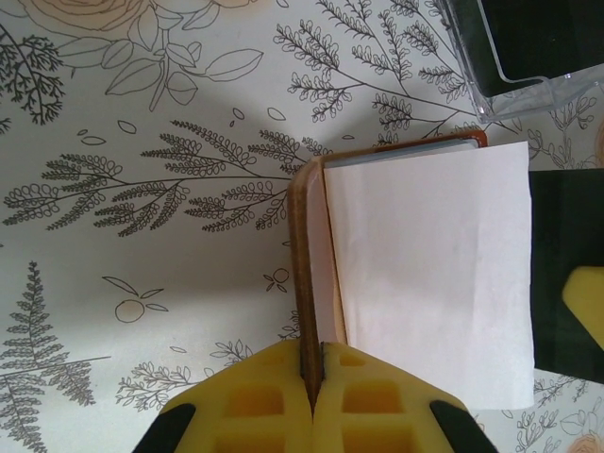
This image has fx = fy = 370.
In the real scene, the flower-printed table covering at x=142, y=283 and the surface at x=197, y=121 are separated by 56 mm, point to point.
The flower-printed table covering at x=142, y=283 lies at roughly 119 mm from the camera.
The distance between the lens and the surface at x=197, y=121 is 118 mm.
Taking depth into account, the surface at x=246, y=224 and the surface at x=235, y=261 are 14 mm apart.
